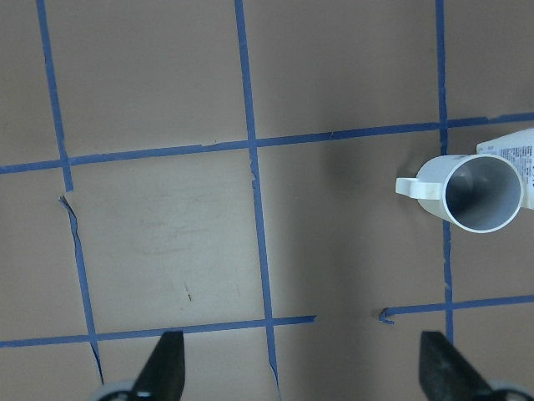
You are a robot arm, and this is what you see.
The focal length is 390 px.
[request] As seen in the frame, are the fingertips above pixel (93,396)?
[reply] yes
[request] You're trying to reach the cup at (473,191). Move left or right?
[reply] right
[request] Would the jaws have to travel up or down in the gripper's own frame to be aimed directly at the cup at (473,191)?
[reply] up
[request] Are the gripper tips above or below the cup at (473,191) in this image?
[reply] below
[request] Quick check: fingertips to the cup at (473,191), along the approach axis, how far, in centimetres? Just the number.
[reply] 33.1
